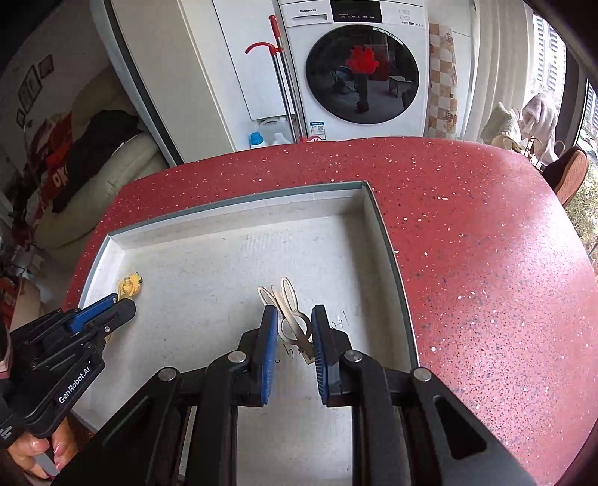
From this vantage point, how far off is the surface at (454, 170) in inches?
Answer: 8.3in
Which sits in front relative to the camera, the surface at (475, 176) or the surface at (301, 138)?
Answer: The surface at (475, 176)
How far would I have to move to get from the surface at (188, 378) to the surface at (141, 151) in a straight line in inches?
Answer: 39.3in
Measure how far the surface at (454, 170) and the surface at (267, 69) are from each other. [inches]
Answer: 37.6in
